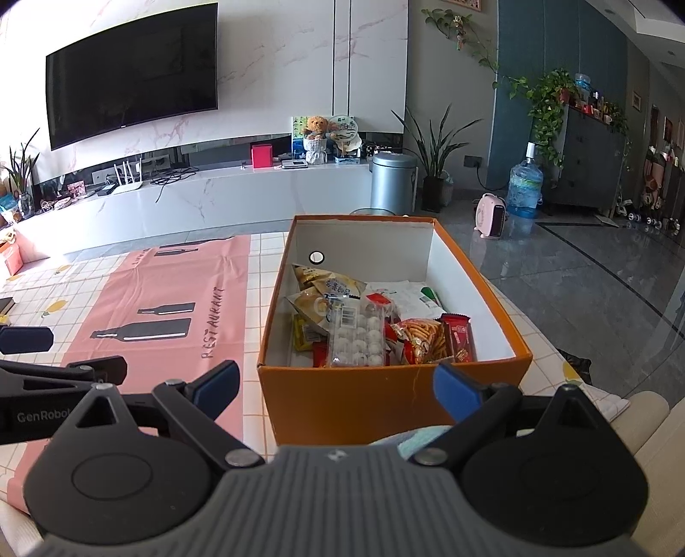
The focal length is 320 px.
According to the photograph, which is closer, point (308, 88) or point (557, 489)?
point (557, 489)

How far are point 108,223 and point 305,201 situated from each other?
120.0 cm

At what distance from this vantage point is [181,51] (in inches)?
49.25

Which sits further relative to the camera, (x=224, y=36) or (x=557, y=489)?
(x=224, y=36)

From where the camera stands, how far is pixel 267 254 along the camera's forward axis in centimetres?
57.1

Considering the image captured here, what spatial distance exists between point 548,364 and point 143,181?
6.770 ft

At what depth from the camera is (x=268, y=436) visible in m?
0.270

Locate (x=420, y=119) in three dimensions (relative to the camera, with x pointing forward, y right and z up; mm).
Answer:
(1893, 546, 1132)

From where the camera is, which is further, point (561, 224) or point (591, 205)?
point (591, 205)

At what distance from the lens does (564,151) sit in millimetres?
1897

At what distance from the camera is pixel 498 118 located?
1966mm

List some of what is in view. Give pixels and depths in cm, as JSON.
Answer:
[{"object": "metal bin", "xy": [392, 182], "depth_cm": 164.0}, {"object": "red bar", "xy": [460, 339], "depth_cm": 31.2}, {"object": "orange cardboard box", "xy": [385, 399], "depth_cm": 22.7}]

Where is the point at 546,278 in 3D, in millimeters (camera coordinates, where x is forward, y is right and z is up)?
(1345, 1019, 54)

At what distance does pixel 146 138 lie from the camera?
60.93 inches

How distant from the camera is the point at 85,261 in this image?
0.566 metres

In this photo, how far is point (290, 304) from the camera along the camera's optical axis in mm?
347

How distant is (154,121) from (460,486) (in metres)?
2.111

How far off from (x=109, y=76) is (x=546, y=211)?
10.774 feet
